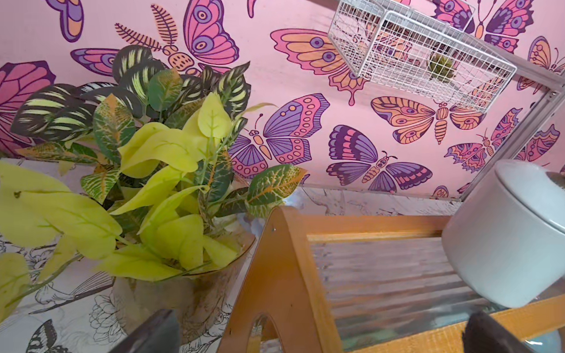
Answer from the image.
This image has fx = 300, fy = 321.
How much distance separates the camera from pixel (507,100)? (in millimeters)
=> The depth is 668 mm.
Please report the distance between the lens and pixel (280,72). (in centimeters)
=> Roughly 54.8 cm.
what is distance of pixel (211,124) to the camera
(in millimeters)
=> Pixel (211,124) sits about 285 mm away.
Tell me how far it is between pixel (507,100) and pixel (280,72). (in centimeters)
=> I'd say 58.4 cm.
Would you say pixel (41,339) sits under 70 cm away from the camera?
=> Yes.
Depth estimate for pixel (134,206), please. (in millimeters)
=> It's 239 mm away.
